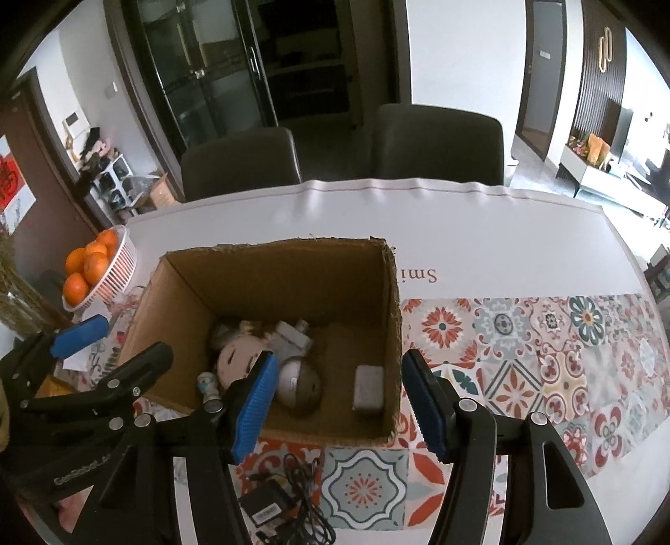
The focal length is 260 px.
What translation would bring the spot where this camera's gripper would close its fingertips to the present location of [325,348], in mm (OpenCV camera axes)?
(-16, 34, 171)

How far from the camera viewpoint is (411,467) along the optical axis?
0.721 feet

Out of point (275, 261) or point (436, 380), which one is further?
point (275, 261)

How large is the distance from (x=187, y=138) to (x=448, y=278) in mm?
1758

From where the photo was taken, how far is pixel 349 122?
2475 millimetres

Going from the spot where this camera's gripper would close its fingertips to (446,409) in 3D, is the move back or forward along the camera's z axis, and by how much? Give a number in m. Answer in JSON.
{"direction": "back", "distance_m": 0.056}

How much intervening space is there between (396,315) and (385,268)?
0.177 ft

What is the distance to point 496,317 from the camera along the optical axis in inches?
11.95

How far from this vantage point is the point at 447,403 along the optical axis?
0.076 meters

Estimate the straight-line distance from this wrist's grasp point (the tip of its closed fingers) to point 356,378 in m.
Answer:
0.116

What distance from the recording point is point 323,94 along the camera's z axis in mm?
2390

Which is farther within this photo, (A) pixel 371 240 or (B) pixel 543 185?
(B) pixel 543 185

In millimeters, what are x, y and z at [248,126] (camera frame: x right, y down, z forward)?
(-530, -954, 1239)

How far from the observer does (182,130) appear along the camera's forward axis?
120.7 cm

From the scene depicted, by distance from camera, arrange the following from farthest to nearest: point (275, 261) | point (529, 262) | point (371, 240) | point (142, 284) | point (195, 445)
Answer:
point (142, 284) > point (529, 262) > point (275, 261) > point (371, 240) > point (195, 445)

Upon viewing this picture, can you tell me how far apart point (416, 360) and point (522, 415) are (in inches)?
10.03

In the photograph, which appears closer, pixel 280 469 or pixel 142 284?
pixel 280 469

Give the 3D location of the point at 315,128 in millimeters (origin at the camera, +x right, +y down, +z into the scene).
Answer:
(-261, -1787, 2479)

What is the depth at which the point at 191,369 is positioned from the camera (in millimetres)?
266

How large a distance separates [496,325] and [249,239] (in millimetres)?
431

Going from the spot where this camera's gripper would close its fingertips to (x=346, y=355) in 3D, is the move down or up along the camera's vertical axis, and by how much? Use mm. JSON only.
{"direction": "down", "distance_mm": 40}

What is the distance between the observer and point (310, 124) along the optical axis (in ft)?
8.473

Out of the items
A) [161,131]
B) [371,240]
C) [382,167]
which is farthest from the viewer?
[161,131]

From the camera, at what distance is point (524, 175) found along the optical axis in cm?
174.6

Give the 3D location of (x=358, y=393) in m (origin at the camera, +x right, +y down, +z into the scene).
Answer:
(0.018, 0.097, 0.224)

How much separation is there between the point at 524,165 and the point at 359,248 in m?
2.715

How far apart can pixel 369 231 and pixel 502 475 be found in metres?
0.409
